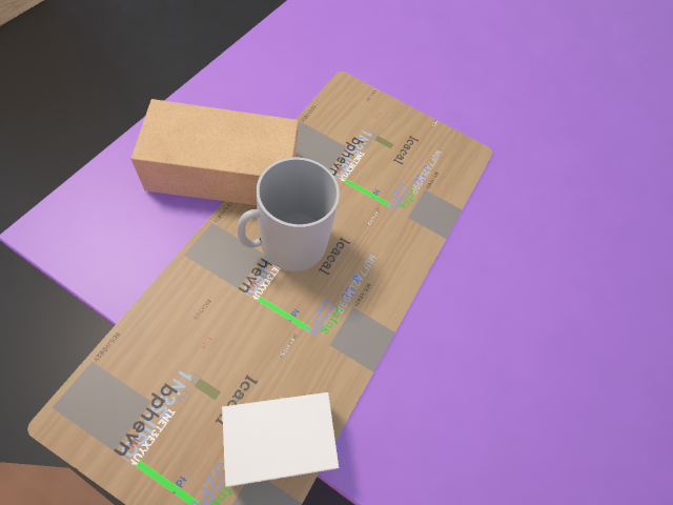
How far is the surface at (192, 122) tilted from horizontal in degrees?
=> 0°.
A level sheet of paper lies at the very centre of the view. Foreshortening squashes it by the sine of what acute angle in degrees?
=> 63°.
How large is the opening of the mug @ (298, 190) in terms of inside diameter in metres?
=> 0.09 m.
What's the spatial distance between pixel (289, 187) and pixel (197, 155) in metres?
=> 0.13 m.
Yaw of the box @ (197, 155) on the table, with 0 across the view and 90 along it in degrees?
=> 4°.
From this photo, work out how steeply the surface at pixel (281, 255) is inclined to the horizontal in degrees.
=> 88°.
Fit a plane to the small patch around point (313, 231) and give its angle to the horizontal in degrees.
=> 90°.
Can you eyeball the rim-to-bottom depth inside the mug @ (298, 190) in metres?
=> 0.12 m.
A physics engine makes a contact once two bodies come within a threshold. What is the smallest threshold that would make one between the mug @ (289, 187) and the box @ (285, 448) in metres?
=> 0.17 m.
